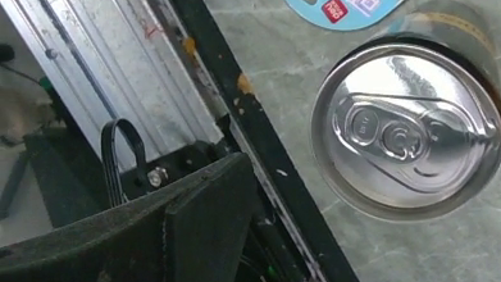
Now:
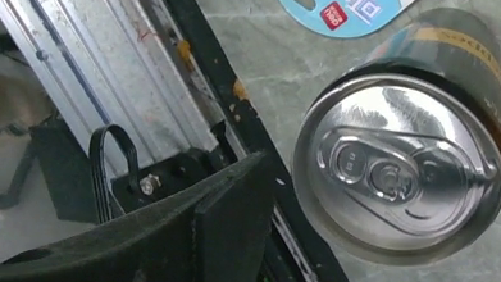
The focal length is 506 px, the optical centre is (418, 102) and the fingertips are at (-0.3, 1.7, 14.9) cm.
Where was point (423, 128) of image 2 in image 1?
[430, 92]
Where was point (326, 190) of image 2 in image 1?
[340, 153]
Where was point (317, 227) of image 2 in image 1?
[332, 192]
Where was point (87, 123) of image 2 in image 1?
[95, 119]
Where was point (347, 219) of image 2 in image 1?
[360, 180]
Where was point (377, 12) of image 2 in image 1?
[376, 5]
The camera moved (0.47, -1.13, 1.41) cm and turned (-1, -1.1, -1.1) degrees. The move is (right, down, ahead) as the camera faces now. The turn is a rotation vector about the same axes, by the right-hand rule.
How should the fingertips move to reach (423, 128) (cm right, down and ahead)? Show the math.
Match in image 1: (430, 92)
Lens distortion: small
With the camera's turn undone = (430, 92) rotated by (1, 1.1, 1.1) degrees = (440, 83)
Parallax in y = 83 − 128 = -45 px
Pixels from centre = 83 − 102 = -19 px
Depth = (focal length × move down − pixels from centre × move ahead) / parallax = (506 × (-1.13) − (-19) × 1.41) / (-45) = (-571.78 − (-26.79)) / (-45) = -544.99 / (-45) = 12.1 cm
Right of the camera = (x − centre x) × depth / focal length = (423 − 418) × 12.1 / 506 = 0.1 cm
Down from the camera = (y − centre y) × depth / focal length = (128 − 102) × 12.1 / 506 = 0.6 cm
From the fingertips = (right, down, depth) − fingertips = (0.1, 0.6, 12.1) − (-0.3, 1.7, 14.9) = (0.4, -1.1, -2.8) cm
Between the fingers? no
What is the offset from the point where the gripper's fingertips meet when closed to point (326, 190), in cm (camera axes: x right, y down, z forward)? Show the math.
Match in image 1: (340, 153)
Lens distortion: small
With the camera's turn undone = (340, 153) rotated by (1, 1.1, 1.1) degrees = (349, 143)
Parallax in y = 143 − 190 = -47 px
Pixels from centre = 143 − 102 = 41 px
Depth = (focal length × move down − pixels from centre × move ahead) / parallax = (506 × (-1.13) − 41 × 1.41) / (-47) = (-571.78 − 57.81) / (-47) = -629.59 / (-47) = 13.4 cm
Right of the camera = (x − centre x) × depth / focal length = (326 − 418) × 13.4 / 506 = -2.4 cm
Down from the camera = (y − centre y) × depth / focal length = (190 − 102) × 13.4 / 506 = 2.3 cm
From the fingertips = (right, down, depth) − fingertips = (-2.4, 2.3, 13.4) − (-0.3, 1.7, 14.9) = (-2.1, 0.6, -1.5) cm
Between the fingers? maybe
